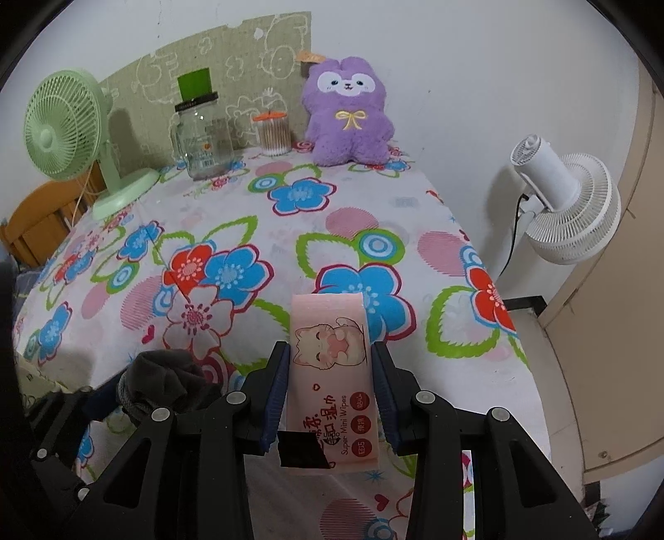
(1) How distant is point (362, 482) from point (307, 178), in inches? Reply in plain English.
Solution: The direct distance between point (307, 178) and point (362, 482) works out to 13.2 in.
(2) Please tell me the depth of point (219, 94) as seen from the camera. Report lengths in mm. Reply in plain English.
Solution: Relative to the camera, point (219, 94) sits at a depth of 360 mm.
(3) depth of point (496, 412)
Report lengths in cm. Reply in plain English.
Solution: Measured from the camera, point (496, 412) is 6.3 cm away.
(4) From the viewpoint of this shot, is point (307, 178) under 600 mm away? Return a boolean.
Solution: True
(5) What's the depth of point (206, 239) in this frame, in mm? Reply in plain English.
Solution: The distance between the lens and point (206, 239) is 248 mm.
